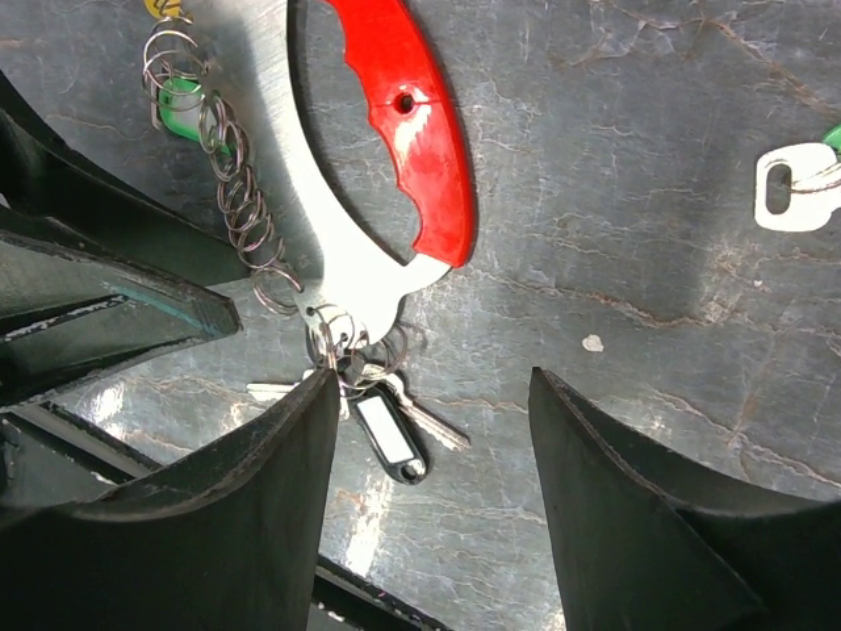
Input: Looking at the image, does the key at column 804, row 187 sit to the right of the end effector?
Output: yes
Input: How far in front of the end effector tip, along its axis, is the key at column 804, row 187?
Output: approx. 4.9 centimetres
